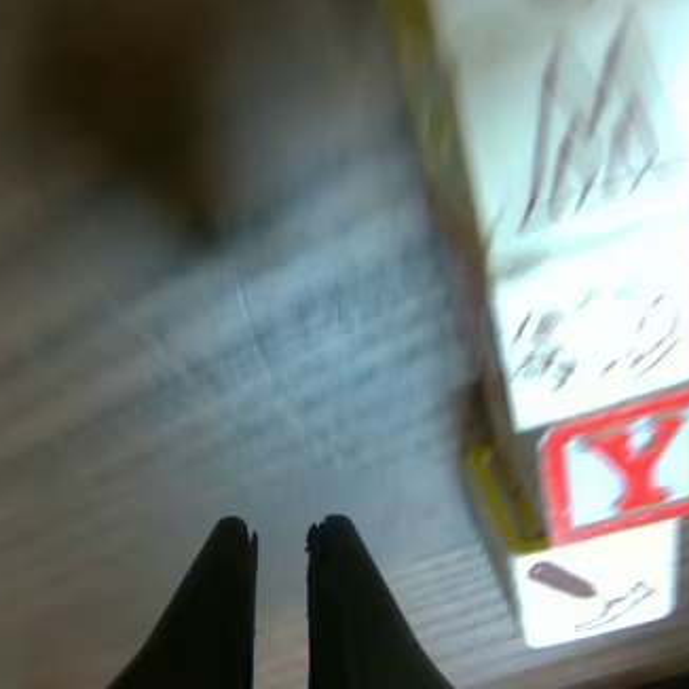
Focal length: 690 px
Checking alignment with the red-lettered block at pixel (x=635, y=459): does the arm go left or right? Right.
How far forward is the red-lettered block at pixel (x=635, y=459), measured from the fingertips along where the gripper points? 0.018 meters.
Quick one: in the hand's frame, is the red-lettered block at pixel (x=635, y=459) up or down from the tool line, and how far? Up 0.002 meters.
